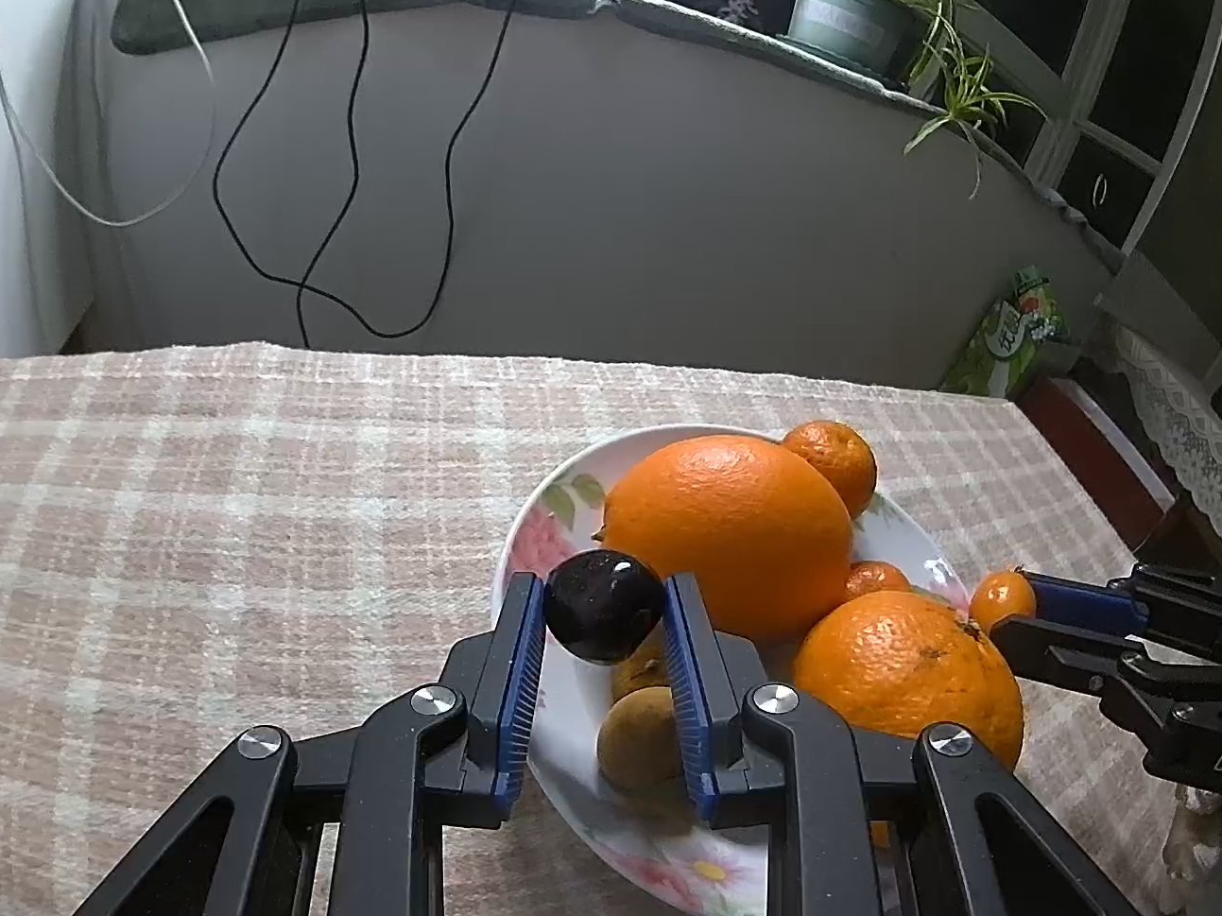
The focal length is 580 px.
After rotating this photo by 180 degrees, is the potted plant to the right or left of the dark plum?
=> left
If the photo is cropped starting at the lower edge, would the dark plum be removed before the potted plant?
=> yes
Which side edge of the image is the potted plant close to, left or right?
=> right
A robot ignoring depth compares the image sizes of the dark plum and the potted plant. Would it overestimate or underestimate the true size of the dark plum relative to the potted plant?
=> overestimate
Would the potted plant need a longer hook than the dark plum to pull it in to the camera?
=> yes
